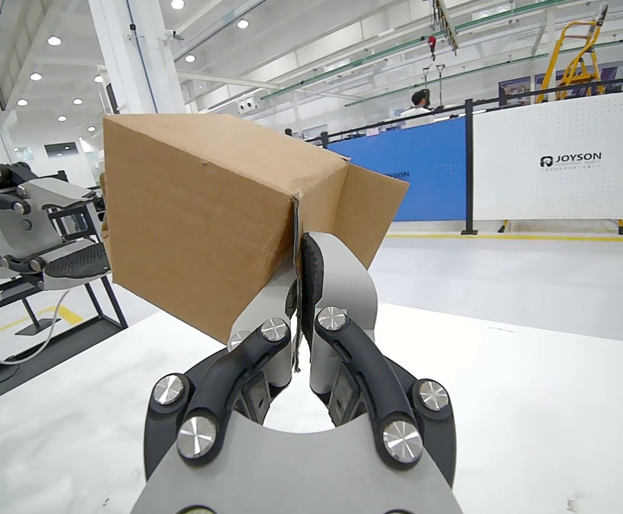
The surface at x=470, y=333 closer than the surface at x=356, y=83?
Answer: yes
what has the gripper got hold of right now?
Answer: it's pinching the edge of a cardboard box.
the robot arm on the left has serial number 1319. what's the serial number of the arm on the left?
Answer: it's 1319.
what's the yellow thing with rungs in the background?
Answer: it looks like a yellow step ladder.
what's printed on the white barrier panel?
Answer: it has a dark logo with the word joyson on it.
For my depth test, please say which of the carton at x=200, y=236 and the surface at x=23, y=377 is the farther object.
Answer: surface at x=23, y=377
